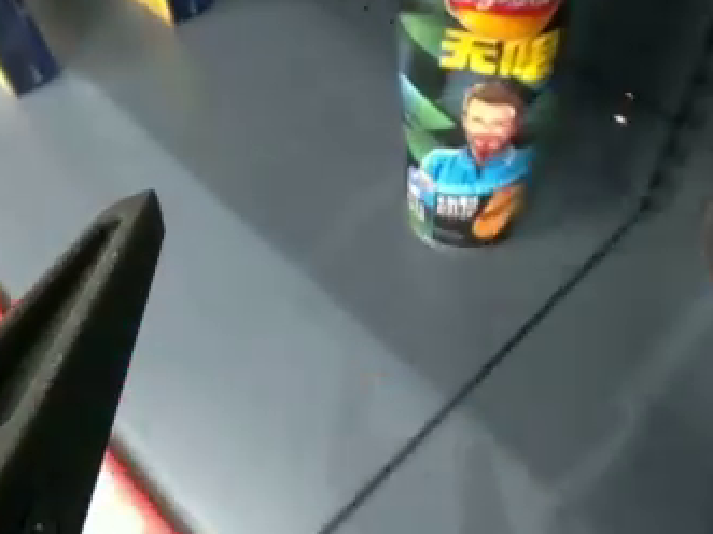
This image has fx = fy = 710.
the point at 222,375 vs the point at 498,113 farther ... the point at 222,375
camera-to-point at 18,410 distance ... 7.9 centimeters
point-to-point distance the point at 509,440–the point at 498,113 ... 14.7 centimeters
